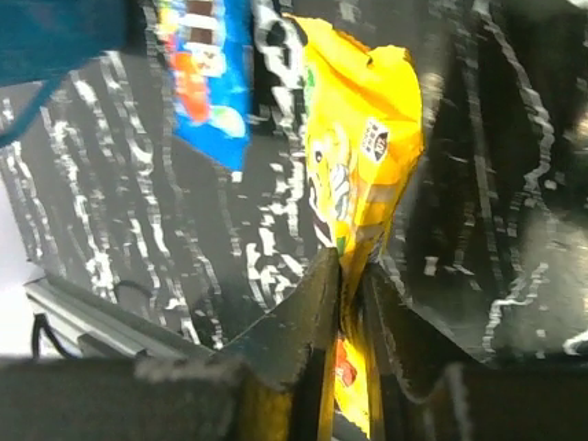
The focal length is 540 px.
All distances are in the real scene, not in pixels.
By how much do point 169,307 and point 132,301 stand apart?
71mm

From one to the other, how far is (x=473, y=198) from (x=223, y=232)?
165 millimetres

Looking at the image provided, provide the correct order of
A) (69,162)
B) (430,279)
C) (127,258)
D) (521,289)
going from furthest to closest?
(69,162)
(127,258)
(430,279)
(521,289)

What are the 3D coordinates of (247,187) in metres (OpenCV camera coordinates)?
(-0.022, -0.016, 0.269)

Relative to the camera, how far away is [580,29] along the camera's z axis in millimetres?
129

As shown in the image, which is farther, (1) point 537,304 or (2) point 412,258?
(2) point 412,258

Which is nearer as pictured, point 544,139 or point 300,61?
point 544,139

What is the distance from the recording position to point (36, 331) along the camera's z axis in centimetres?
50.9

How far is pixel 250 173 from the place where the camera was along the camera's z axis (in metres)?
0.26

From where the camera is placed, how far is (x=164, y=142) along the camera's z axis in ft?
1.06

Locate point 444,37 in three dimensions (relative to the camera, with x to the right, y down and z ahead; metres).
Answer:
(0.046, -0.056, 0.160)

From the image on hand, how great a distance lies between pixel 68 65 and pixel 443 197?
221mm

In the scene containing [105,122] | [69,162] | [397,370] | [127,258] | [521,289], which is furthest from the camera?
[69,162]

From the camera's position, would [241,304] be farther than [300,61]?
Yes

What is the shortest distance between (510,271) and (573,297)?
0.83 inches

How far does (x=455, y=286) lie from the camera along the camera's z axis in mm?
187

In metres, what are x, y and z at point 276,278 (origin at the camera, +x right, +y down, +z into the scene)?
(-0.008, 0.029, 0.274)

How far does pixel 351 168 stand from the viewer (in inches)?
4.81

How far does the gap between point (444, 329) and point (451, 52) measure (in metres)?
0.10

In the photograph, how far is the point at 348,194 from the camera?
0.12 m

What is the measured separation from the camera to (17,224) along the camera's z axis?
667 mm

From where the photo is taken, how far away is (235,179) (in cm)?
27.5

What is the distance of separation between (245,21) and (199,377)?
19.7 centimetres
